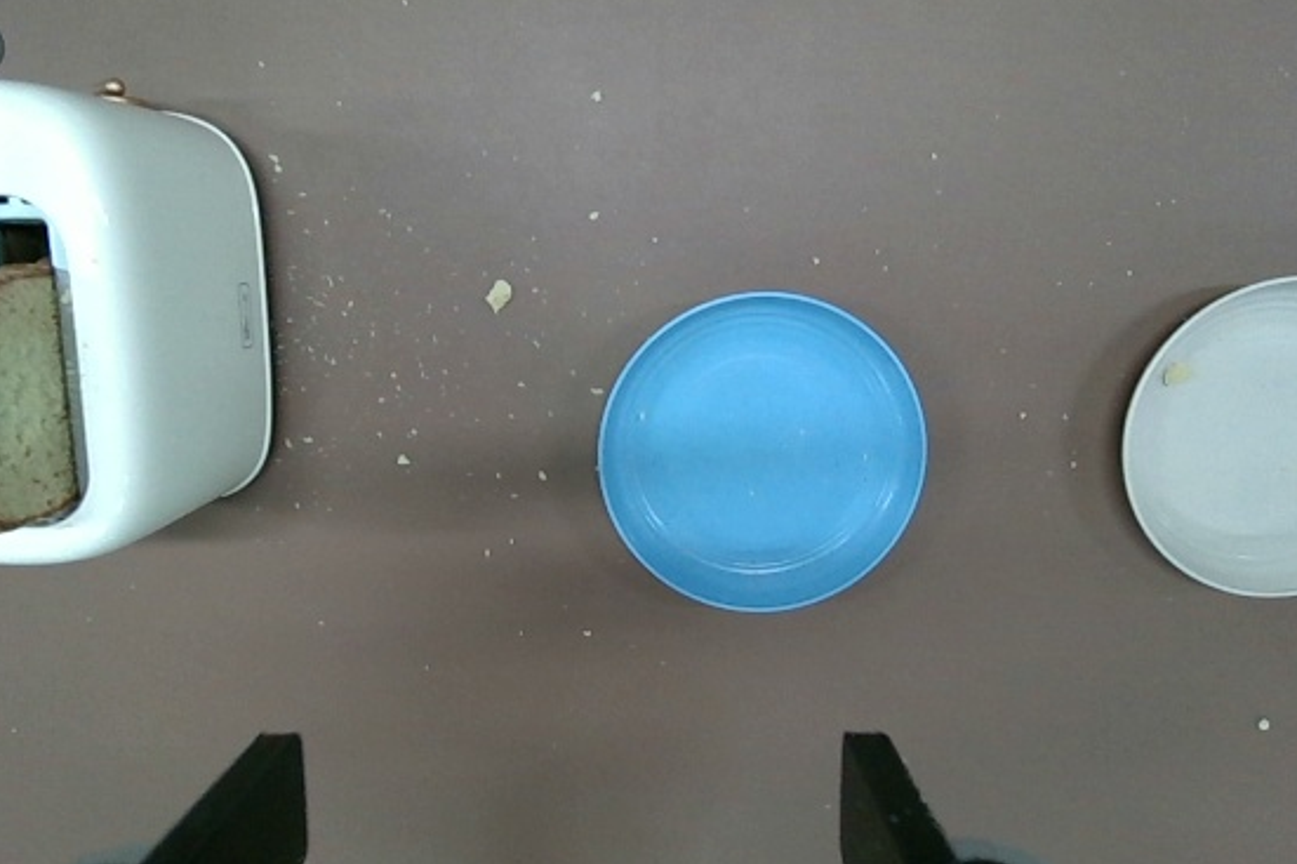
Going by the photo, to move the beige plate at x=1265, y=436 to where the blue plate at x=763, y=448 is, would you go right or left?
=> left
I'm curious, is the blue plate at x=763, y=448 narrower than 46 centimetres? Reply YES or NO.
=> YES
